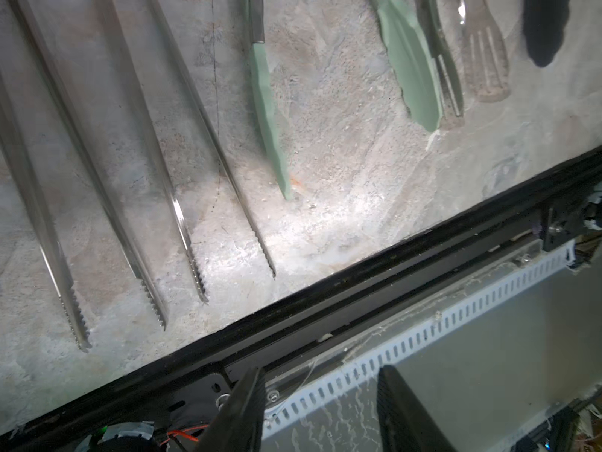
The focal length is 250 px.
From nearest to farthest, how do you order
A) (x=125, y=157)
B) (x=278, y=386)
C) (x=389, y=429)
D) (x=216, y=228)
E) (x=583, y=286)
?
(x=389, y=429) → (x=125, y=157) → (x=216, y=228) → (x=278, y=386) → (x=583, y=286)

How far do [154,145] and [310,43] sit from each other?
0.424ft

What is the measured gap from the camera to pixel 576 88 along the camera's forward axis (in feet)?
0.860

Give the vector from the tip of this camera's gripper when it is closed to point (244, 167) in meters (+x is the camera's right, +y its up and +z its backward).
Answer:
(-0.050, 0.094, -0.106)

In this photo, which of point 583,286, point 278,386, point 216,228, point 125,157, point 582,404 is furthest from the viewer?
point 582,404

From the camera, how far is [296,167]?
0.210 metres

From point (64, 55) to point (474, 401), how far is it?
1.929ft

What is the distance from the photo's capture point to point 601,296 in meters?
0.403

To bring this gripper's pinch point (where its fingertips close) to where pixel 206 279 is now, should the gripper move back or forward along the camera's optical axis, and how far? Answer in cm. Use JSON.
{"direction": "forward", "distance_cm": 12.3}

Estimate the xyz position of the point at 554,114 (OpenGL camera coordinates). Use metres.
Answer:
(0.285, 0.117, -0.264)

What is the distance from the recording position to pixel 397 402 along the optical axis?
70mm

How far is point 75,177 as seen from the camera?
0.577 ft

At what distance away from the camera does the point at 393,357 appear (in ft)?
0.980

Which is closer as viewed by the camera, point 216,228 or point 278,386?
point 216,228

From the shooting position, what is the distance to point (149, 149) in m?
0.181

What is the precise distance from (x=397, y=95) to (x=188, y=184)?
184 millimetres

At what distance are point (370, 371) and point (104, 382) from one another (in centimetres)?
25.9

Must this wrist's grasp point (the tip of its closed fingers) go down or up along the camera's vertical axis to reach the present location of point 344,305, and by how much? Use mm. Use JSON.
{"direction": "down", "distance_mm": 27}

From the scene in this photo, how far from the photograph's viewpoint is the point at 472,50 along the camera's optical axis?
0.220m

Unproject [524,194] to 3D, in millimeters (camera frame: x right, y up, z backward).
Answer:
(272, 36, -288)

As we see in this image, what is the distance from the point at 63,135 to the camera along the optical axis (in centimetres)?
16.8

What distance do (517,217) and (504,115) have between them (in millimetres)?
124

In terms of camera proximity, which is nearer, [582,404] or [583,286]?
[583,286]

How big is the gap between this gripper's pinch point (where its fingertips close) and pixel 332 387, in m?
0.225

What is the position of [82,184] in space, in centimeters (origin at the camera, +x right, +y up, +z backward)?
(-14.2, 2.5, -17.8)

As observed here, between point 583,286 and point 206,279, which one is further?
point 583,286

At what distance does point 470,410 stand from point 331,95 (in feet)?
1.602
